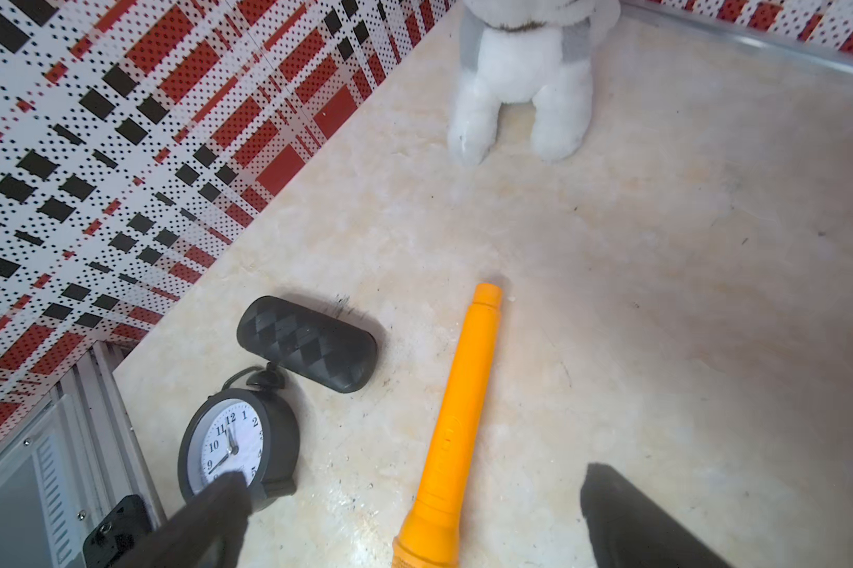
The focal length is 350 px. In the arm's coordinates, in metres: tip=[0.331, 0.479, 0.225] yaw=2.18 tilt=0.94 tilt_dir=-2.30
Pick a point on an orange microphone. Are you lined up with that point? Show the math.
Orange microphone: at (424, 563)
Spot straight below the gripper: (493, 486)
Error right in the picture ≈ -0.044 m
Error up in the picture ≈ -0.042 m
Picture right, in the arm's axes = (cos(yaw), sin(yaw)) = (cos(2.18), sin(2.18)) = (-0.572, 0.820)
Picture up, in the arm's axes = (-sin(yaw), cos(yaw)) = (-0.820, -0.572)
Move = error right × picture right + error up × picture up = -0.044 × (-0.572, 0.820) + (-0.042) × (-0.820, -0.572) = (0.060, -0.012) m
Target = tip + move = (0.331, 0.479) + (0.060, -0.012) = (0.391, 0.467) m
Distance to move = √(0.060² + (-0.012)²) = 0.061 m
Lined up (within 0.02 m)? 0.061 ≥ 0.02, so no
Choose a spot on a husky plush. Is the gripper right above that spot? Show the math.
Husky plush: at (531, 37)
Spot straight below the gripper: (493, 486)
Error right in the picture ≈ 0.070 m
Error up in the picture ≈ 0.301 m
Picture right, in the arm's axes = (cos(yaw), sin(yaw)) = (cos(2.18), sin(2.18)) = (-0.572, 0.820)
Picture up, in the arm's axes = (-sin(yaw), cos(yaw)) = (-0.820, -0.572)
Move = error right × picture right + error up × picture up = 0.070 × (-0.572, 0.820) + 0.301 × (-0.820, -0.572) = (-0.287, -0.115) m
Target = tip + move = (0.331, 0.479) + (-0.287, -0.115) = (0.044, 0.364) m
Distance to move = √((-0.287)² + (-0.115)²) = 0.309 m
Lined up (within 0.02 m)? 0.309 ≥ 0.02, so no
